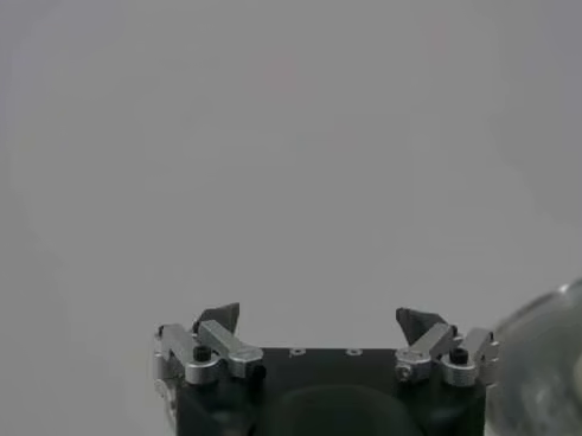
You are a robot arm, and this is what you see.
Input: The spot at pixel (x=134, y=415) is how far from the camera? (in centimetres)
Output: 48 cm.
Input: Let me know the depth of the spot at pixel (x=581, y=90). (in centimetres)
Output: 61 cm.
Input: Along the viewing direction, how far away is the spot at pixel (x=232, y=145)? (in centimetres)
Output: 54 cm.
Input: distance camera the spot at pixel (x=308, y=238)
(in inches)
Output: 21 in.
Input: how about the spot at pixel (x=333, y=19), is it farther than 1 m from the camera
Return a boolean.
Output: False
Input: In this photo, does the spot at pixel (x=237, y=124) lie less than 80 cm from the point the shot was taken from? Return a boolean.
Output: True
